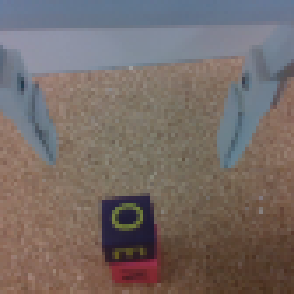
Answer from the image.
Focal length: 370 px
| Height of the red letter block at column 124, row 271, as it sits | 4 cm |
